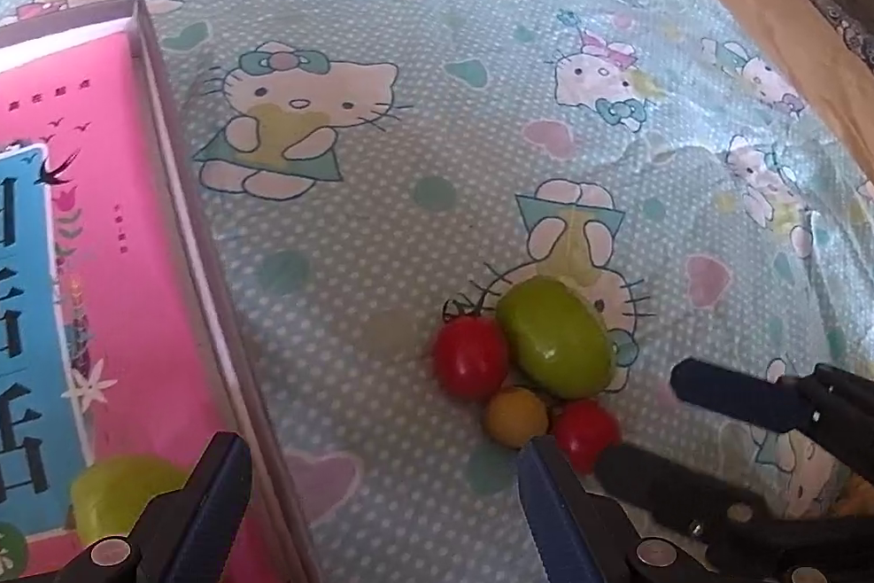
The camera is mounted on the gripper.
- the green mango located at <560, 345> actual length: 0.054 metres
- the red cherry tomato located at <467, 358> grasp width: 0.028 metres
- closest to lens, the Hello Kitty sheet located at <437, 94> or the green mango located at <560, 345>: the green mango
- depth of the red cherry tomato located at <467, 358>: 0.197 metres
